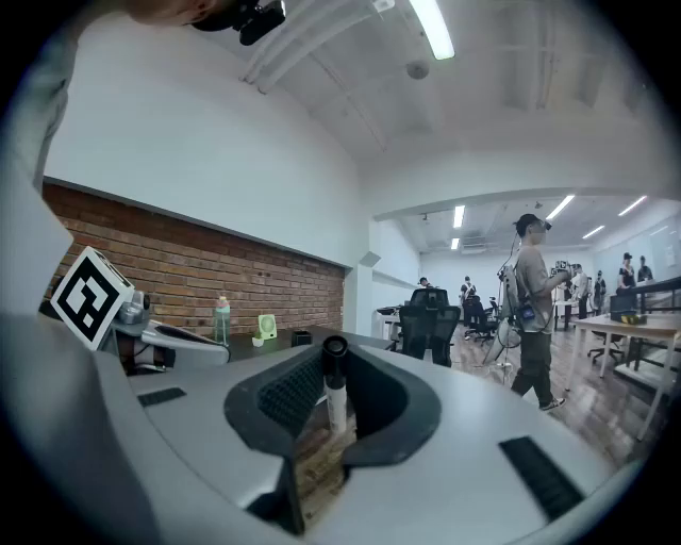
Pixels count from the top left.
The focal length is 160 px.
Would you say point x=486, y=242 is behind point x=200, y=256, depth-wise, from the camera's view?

yes

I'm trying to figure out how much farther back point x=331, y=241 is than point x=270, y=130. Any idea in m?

0.60 m

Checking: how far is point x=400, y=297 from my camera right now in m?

4.05 m

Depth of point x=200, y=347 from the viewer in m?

0.14 m

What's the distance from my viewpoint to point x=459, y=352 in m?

2.51 m

